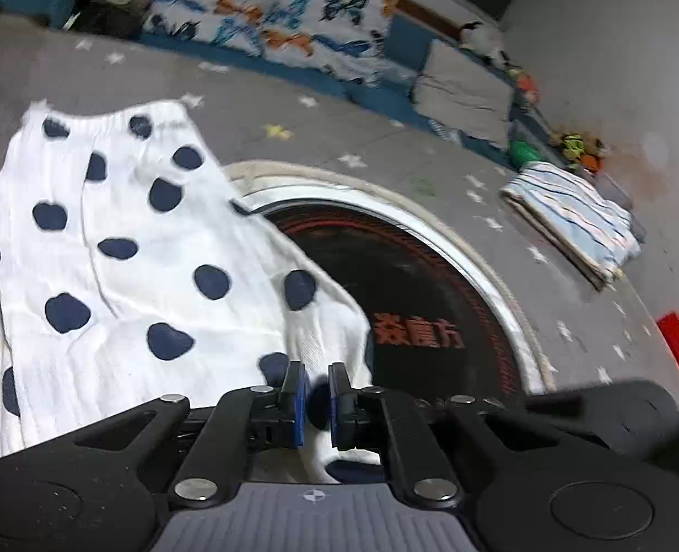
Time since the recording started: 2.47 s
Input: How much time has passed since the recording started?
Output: 2.47 seconds have passed since the recording started.
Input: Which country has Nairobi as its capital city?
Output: Nairobi is the capital of Kenya.
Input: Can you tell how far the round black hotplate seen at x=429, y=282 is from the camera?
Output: approx. 30.3 centimeters
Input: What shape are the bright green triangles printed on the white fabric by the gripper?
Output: The white fabric has dark navy dots on it, not bright green triangles.
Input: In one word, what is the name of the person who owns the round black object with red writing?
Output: Unknown
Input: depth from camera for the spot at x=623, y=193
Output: approx. 149.3 centimeters
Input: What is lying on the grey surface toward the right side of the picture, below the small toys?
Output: a folded striped cloth
